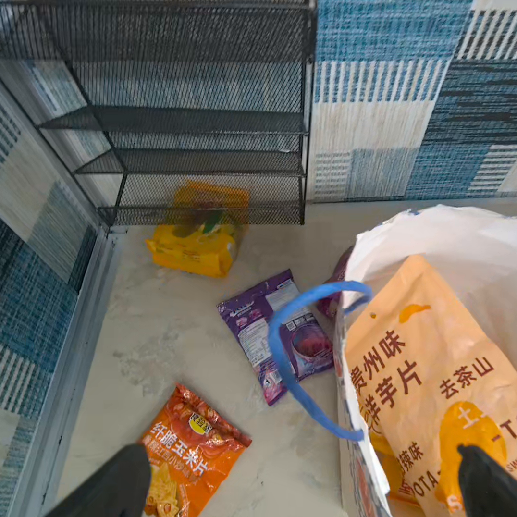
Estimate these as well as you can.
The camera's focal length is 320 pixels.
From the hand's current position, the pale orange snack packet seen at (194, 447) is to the left.
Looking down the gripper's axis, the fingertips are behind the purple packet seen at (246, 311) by 38.3 cm.
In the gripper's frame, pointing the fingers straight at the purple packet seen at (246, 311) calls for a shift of 8.1 cm to the left and 18.9 cm down.
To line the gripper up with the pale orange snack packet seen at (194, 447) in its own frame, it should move 13.1 cm to the left and 27.9 cm down.
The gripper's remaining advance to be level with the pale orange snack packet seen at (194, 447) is 21.9 cm.
